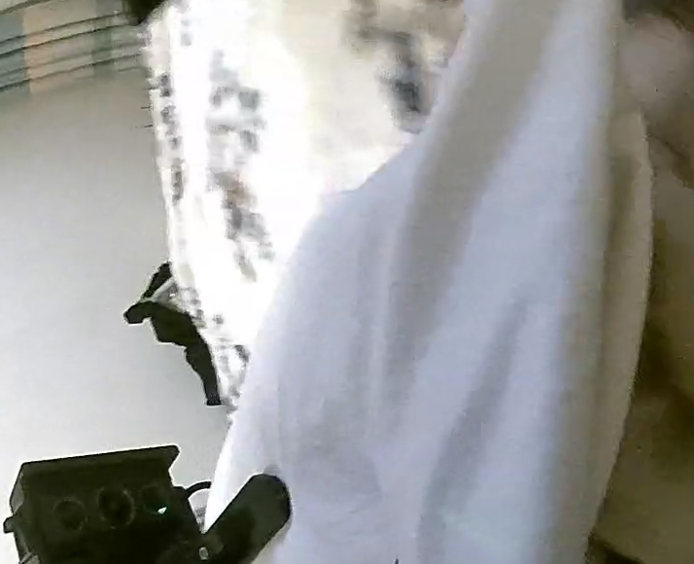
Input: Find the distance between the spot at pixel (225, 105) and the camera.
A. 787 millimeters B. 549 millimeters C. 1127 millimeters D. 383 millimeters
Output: B. 549 millimeters
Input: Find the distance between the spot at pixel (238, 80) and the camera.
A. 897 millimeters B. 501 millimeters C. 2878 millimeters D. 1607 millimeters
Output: B. 501 millimeters
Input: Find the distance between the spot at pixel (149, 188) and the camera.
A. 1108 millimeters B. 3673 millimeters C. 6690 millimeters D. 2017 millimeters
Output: D. 2017 millimeters
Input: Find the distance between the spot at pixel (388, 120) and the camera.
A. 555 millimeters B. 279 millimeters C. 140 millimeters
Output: B. 279 millimeters
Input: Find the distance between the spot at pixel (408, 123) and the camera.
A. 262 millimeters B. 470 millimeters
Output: A. 262 millimeters
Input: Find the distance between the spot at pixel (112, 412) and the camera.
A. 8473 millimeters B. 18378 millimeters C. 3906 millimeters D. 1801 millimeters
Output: D. 1801 millimeters
